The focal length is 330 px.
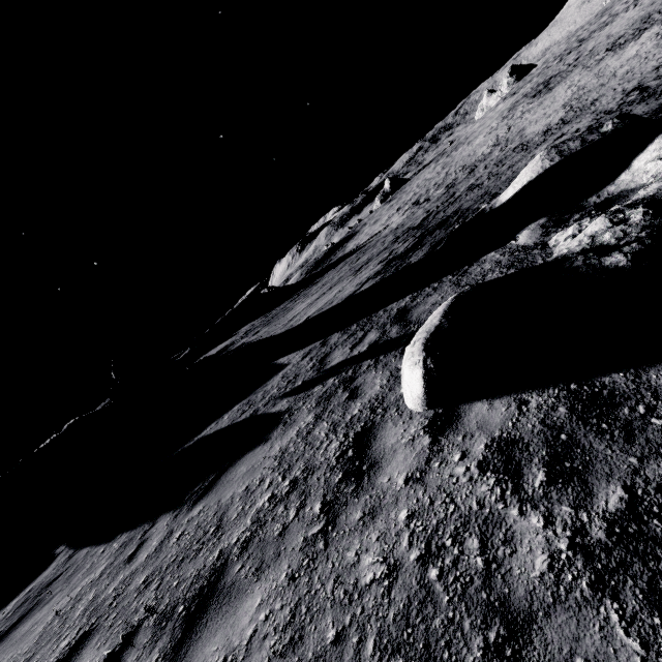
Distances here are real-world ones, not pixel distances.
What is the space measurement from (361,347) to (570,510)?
17.0 ft

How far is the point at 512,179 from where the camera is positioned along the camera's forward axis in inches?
589

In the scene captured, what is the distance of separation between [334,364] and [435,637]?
5.37 m

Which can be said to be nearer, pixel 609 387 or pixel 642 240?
pixel 609 387

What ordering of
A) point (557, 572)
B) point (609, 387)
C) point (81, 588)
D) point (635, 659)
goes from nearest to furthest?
point (635, 659)
point (557, 572)
point (609, 387)
point (81, 588)

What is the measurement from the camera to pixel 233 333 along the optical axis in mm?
44344

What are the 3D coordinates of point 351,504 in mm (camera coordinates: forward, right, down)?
(3107, 189, 1627)

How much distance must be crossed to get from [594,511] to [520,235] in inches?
249

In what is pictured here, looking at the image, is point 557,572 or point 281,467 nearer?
point 557,572

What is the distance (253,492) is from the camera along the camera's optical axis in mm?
4430

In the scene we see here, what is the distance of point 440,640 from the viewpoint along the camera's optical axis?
1789 millimetres

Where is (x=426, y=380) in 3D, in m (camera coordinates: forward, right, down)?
(3.41, 0.99, 0.51)

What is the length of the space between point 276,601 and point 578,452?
2.54 metres

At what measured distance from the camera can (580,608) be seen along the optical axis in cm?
157

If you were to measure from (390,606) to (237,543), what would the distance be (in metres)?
2.21

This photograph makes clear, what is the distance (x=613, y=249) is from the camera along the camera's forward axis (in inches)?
134

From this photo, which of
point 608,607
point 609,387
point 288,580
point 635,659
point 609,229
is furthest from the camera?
point 609,229

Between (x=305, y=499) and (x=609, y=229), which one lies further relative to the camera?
(x=609, y=229)

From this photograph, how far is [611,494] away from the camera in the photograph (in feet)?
6.21

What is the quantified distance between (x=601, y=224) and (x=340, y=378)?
435 cm

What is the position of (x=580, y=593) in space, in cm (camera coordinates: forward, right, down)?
(161, 122, 128)

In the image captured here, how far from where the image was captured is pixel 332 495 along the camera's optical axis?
3373 millimetres

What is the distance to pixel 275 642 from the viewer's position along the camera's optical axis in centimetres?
236
